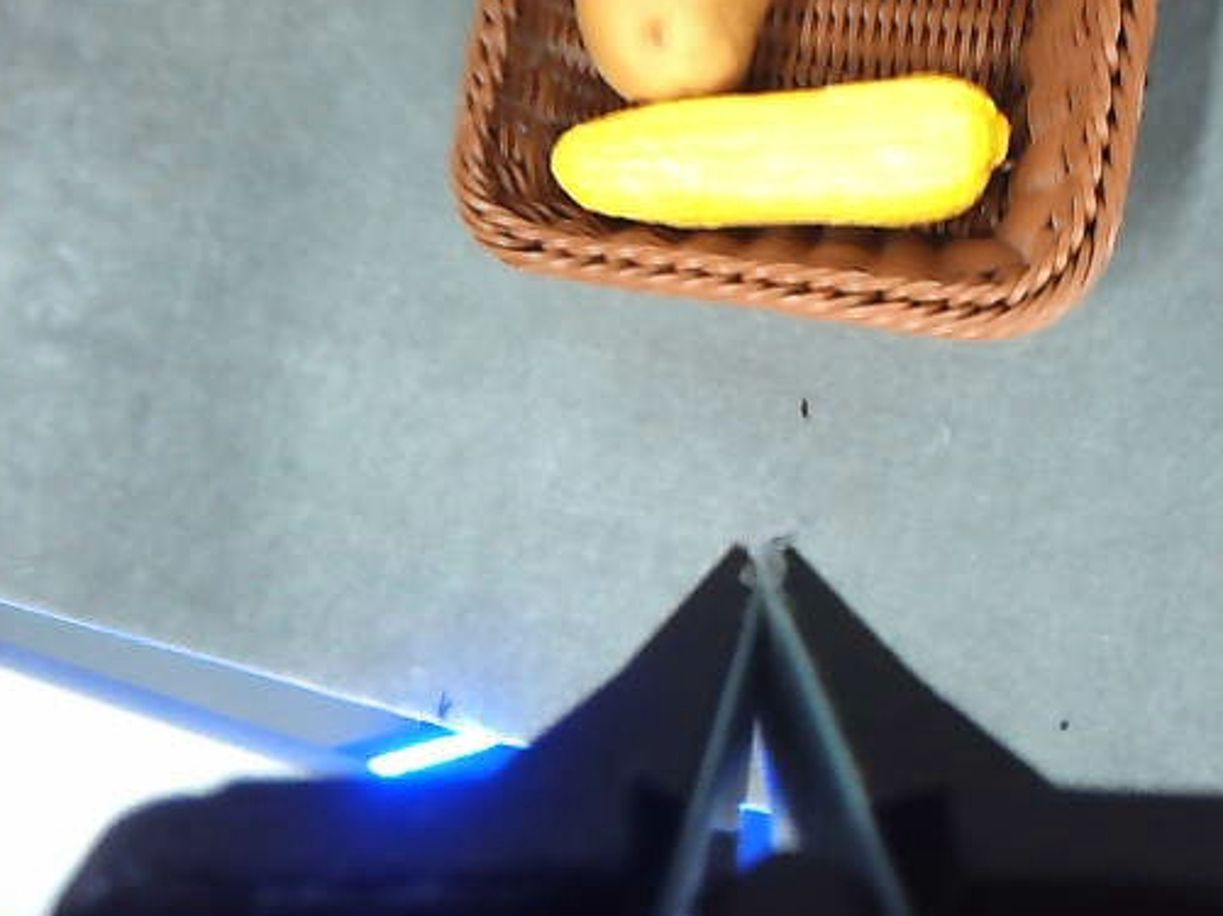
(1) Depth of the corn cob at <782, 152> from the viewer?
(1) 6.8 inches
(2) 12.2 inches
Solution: 2
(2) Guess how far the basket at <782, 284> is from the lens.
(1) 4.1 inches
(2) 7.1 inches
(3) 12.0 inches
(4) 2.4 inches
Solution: 3
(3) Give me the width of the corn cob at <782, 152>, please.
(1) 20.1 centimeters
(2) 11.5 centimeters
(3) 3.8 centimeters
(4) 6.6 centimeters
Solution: 3
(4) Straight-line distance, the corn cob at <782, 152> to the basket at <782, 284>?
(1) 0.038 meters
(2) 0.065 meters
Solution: 1
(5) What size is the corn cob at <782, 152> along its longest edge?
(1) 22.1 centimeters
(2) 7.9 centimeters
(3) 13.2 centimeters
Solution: 3
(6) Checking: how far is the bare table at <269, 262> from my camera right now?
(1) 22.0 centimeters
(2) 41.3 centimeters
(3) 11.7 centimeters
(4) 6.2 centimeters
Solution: 2
